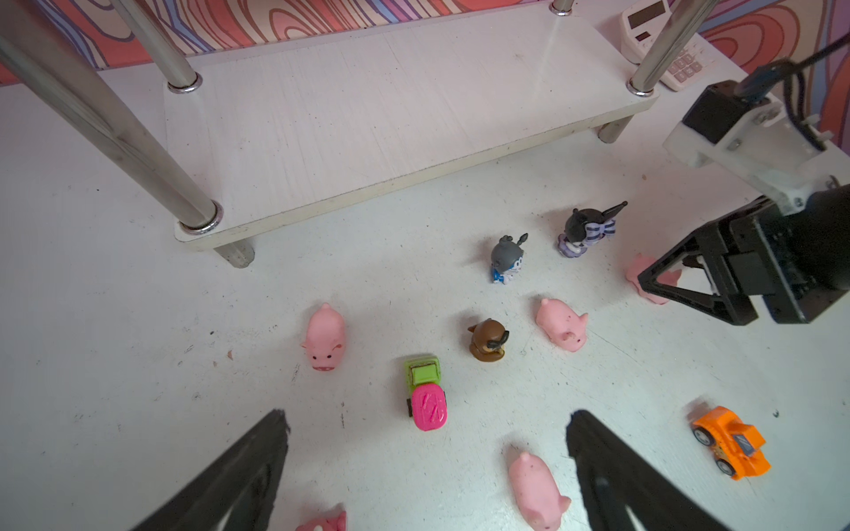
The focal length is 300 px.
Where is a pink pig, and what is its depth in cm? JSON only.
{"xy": [559, 321], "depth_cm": 25.9}
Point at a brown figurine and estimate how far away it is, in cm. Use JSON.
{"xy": [491, 334], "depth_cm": 23.1}
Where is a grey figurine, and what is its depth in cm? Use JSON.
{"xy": [506, 257], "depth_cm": 26.4}
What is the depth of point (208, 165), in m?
0.252
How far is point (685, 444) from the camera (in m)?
0.247
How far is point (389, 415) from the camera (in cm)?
24.1
